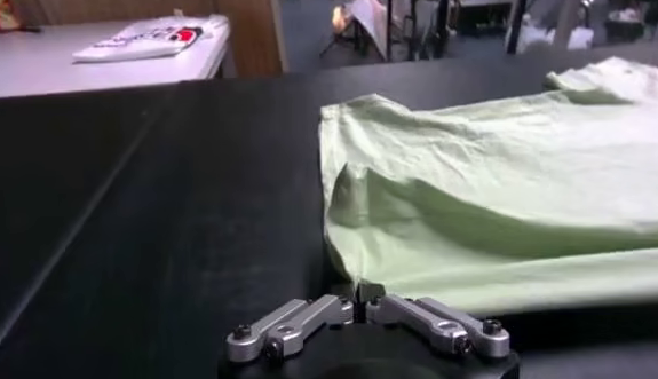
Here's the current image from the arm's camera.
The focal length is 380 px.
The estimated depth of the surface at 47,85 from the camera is 652 mm.
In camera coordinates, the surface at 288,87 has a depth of 561 mm.
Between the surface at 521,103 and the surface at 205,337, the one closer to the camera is the surface at 205,337.
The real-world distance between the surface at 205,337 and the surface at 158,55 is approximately 681 mm.
